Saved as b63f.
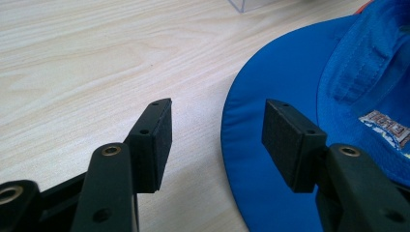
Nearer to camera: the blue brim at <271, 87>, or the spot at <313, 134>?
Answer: The spot at <313, 134>
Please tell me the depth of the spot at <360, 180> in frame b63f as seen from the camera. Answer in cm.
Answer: 5.6 cm
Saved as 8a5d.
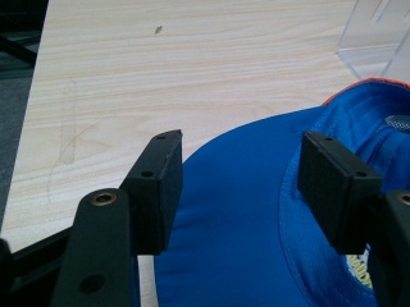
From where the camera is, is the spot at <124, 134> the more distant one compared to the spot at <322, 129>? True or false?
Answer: True
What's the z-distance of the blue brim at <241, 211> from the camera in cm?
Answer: 15.0 cm
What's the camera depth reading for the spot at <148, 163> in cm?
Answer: 8.7 cm
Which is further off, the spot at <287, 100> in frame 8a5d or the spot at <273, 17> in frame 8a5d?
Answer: The spot at <273, 17> in frame 8a5d
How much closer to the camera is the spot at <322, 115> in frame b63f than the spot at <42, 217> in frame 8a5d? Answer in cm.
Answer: 2.7 cm
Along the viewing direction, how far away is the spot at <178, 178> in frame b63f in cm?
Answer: 12.9 cm
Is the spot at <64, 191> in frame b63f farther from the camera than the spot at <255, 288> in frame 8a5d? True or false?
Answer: False
